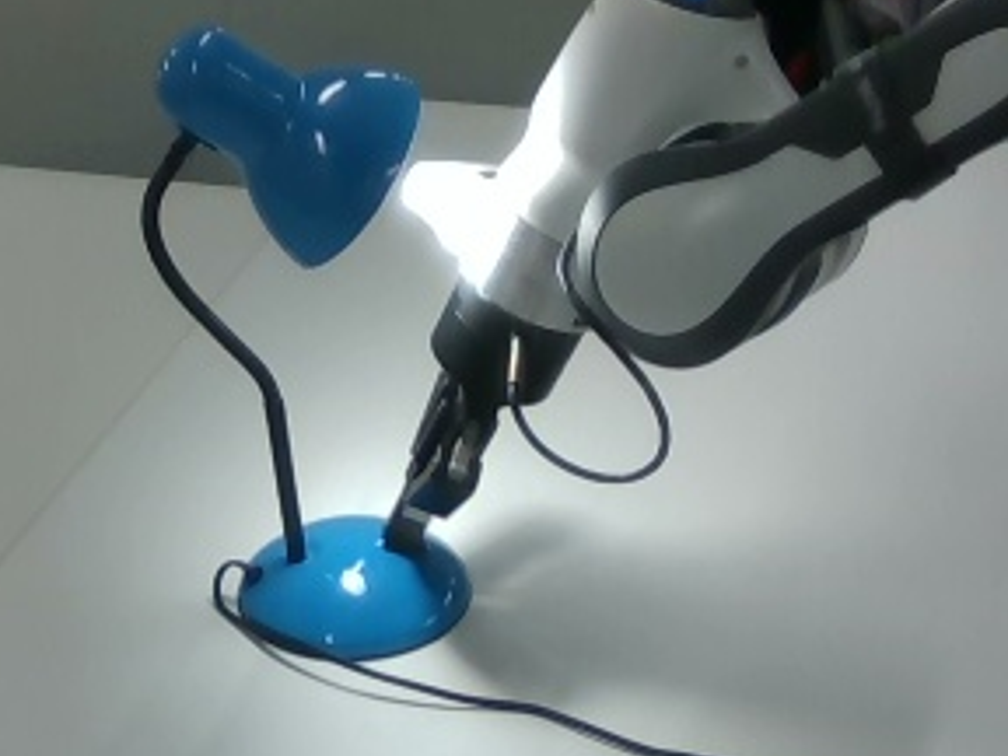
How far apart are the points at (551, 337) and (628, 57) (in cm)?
16.2
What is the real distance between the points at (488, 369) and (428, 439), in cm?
6.8
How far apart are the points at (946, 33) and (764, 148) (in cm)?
8.8
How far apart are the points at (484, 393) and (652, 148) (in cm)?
16.4
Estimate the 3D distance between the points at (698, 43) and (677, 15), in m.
0.017
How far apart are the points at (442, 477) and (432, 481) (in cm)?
0.6
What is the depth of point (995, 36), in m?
0.885
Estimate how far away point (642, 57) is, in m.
1.028
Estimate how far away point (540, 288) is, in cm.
110.5
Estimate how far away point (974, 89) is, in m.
0.893
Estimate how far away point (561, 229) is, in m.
1.084
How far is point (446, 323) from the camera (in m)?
1.158
